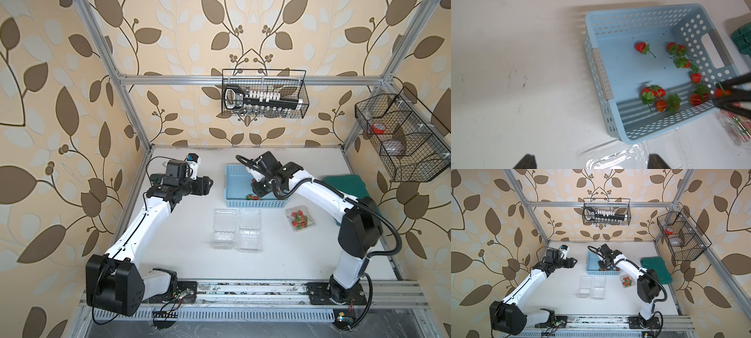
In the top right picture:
- finger alignment to the blue basket at (636,11) (cm; use signs: + is right and down): 8.8, -4.2
- the blue basket at (636,11) distance to camera (cm): 31.9
